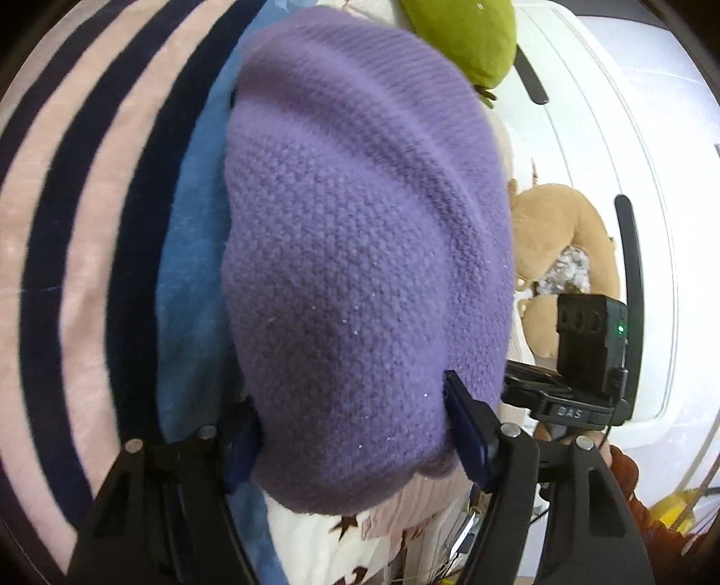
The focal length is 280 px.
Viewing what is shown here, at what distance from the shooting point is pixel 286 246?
90 millimetres

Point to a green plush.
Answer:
(463, 35)

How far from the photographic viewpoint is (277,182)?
0.296 ft

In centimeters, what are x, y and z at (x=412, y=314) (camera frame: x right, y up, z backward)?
(2.0, -0.4, -10.0)

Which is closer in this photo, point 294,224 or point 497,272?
point 294,224

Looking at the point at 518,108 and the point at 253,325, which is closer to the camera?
the point at 253,325

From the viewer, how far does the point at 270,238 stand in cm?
9.1

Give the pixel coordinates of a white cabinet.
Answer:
(665, 179)

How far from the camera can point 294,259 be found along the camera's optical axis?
0.296 feet

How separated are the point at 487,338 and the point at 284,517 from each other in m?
0.214

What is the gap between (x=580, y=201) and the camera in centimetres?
36.6

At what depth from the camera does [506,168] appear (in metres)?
0.367

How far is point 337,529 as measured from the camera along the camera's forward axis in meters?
0.212

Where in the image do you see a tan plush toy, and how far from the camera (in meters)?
(562, 234), 0.375 meters

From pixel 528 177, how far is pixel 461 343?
1.684 ft

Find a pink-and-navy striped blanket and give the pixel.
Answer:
[81, 224]

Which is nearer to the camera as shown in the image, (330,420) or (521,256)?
(330,420)

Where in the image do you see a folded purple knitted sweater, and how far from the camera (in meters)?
[360,248], 0.092 meters

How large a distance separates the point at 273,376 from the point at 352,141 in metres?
0.097

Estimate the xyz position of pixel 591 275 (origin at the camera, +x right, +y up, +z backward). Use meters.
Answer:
(0.435, 0.051, -0.377)

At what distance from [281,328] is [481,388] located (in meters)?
0.104

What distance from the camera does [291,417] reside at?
0.096 m

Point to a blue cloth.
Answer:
(189, 269)
